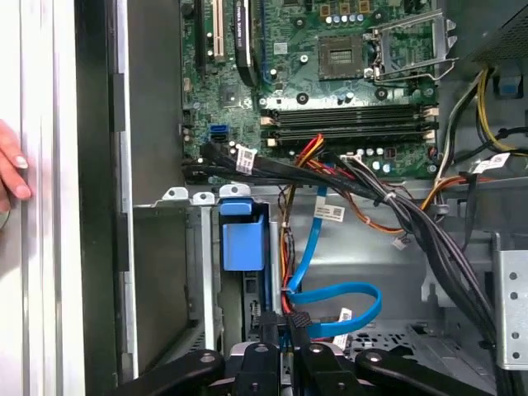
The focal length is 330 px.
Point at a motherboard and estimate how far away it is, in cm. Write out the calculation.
Location: (279, 72)
Endpoints: (183, 89), (436, 89)
Size in the image = 436 − 183 = 253 px
Real size ≈ 24.3 cm
Distance = focal length × real size ÷ size in the image = 330 × 24.3 ÷ 253 = 31.7 cm
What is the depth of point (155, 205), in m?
0.190
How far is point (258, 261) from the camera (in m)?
0.181
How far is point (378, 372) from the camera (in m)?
0.103
